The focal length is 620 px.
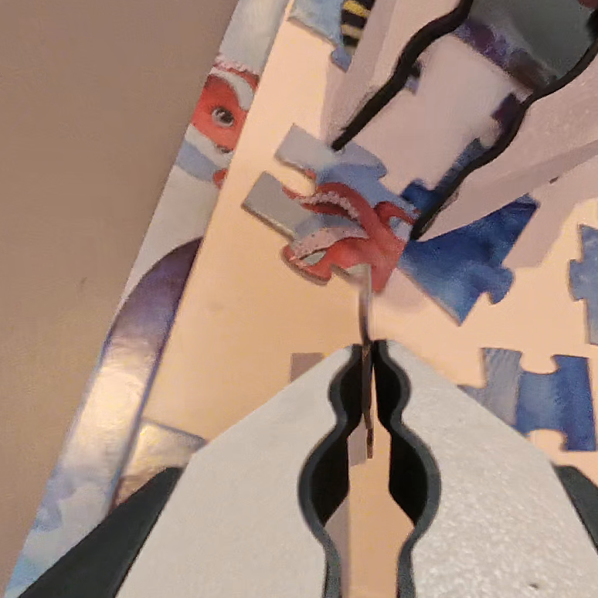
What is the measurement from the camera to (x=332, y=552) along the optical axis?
0.08m

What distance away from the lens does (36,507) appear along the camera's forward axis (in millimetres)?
138

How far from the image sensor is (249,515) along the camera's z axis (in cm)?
8.4

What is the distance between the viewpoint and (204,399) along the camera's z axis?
160 millimetres

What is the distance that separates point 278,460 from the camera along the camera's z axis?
9.4 cm

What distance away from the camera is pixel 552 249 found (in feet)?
0.74

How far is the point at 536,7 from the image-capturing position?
26.8 centimetres

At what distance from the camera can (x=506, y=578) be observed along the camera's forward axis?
69 millimetres

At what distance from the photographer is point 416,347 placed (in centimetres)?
18.9
